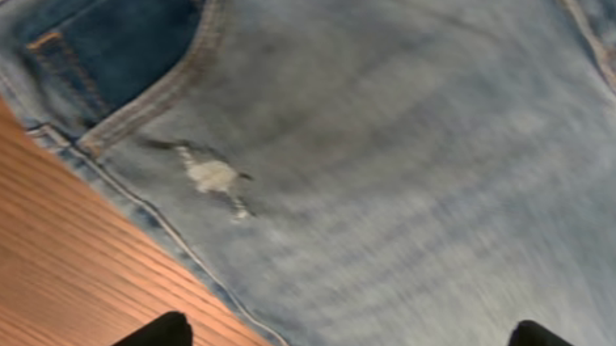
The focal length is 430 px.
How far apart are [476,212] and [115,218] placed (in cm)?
17.6

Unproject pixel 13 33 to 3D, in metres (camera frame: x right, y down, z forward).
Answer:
(-0.118, -0.056, 0.186)

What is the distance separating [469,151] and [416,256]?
6.1 centimetres

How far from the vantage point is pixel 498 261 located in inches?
8.29

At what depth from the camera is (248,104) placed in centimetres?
19.0

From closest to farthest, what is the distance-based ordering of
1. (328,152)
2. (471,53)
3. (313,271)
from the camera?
(471,53)
(328,152)
(313,271)

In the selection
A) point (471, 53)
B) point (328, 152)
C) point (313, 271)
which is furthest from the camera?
point (313, 271)

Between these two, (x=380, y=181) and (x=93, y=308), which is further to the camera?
(x=93, y=308)

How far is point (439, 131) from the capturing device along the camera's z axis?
18.7 cm

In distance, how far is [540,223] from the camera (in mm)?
200

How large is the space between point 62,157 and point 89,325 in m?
0.100

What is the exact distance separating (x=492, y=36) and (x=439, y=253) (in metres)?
0.107

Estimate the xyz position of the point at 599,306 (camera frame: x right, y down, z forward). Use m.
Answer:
(0.162, 0.074, 0.217)

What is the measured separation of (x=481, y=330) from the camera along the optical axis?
229mm

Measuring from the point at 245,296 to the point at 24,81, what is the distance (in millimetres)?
141

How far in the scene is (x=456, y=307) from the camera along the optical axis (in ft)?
0.735

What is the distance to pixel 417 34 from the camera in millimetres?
172

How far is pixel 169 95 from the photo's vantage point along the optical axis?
191 mm

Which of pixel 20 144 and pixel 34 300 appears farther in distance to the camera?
pixel 34 300

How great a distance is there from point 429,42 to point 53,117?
16.6cm

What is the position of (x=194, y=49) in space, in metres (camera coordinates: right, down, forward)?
(-0.046, -0.051, 0.182)

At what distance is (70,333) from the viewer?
0.818 ft

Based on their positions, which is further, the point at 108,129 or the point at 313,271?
the point at 313,271
